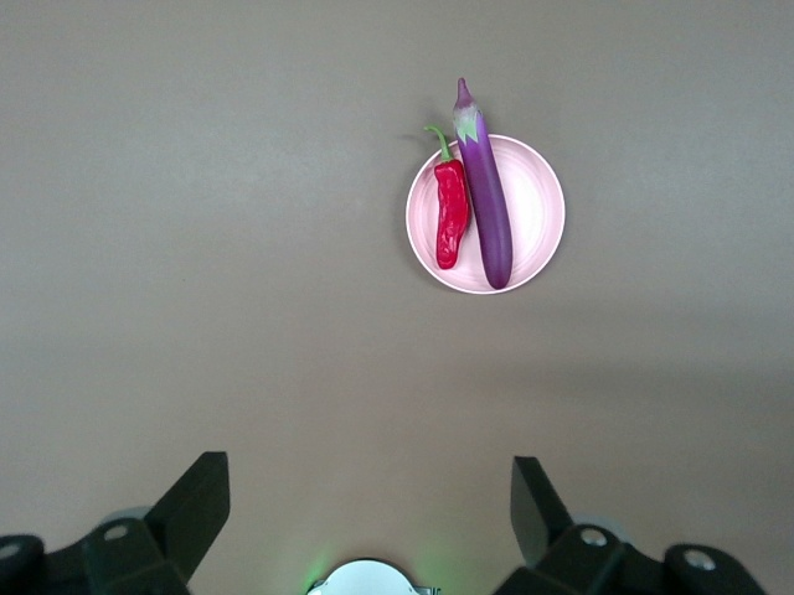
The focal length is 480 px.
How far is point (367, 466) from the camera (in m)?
0.699
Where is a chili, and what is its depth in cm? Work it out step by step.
Location: (449, 213)
Edge pixels: (445, 136), (455, 261)
Apparent size = sqrt((455 - 445)^2 + (261 - 136)^2) = 125 px
Real size: about 15.5 cm
Distance from the camera = focal length * real size / apparent size = 480 * 15.5 / 125 = 59.5 cm
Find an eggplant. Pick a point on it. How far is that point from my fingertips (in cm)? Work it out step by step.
Where the fingertips would meet: at (370, 484), depth: about 16.4 cm
Eggplant: at (486, 197), depth: about 57.7 cm
Ahead = object depth - fingertip depth = 57.7 - 16.4 = 41.3 cm
Right of the fingertips: about 11.4 cm
Down from the fingertips: about -18.9 cm
Straight-line distance = sqrt(ahead^2 + right^2 + down^2) = sqrt(41.3^2 + 11.4^2 + (-18.9)^2) = 46.8 cm
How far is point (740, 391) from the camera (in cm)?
65.1
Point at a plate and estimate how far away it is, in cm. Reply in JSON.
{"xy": [535, 211], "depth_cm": 61.7}
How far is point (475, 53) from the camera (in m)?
0.600
